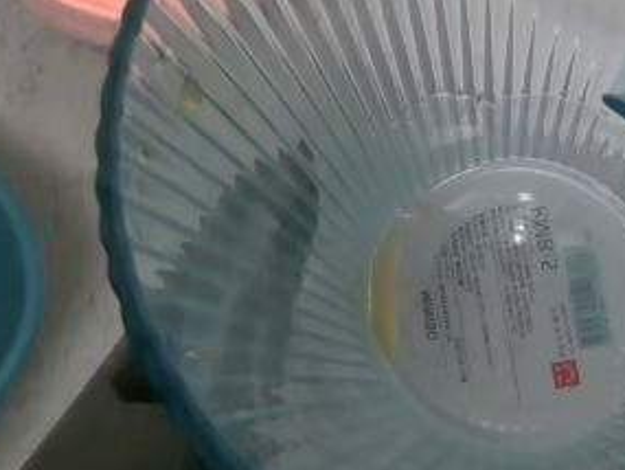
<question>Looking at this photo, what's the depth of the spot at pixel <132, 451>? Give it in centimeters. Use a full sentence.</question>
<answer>Seen from the camera, the spot at pixel <132, 451> lies at a depth of 7.9 cm.</answer>
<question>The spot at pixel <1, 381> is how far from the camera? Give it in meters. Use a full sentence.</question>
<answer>The z-distance from the camera to the spot at pixel <1, 381> is 0.260 m.</answer>
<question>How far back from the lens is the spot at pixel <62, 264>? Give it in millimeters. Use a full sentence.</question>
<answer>From the viewpoint of this photo, the spot at pixel <62, 264> is 357 mm away.</answer>
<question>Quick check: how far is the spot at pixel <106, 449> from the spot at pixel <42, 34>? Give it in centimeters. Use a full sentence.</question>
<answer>The vector from the spot at pixel <106, 449> to the spot at pixel <42, 34> has a length of 35.4 cm.</answer>
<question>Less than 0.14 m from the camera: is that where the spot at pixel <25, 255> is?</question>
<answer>no</answer>
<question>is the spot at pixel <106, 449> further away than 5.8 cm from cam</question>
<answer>yes</answer>
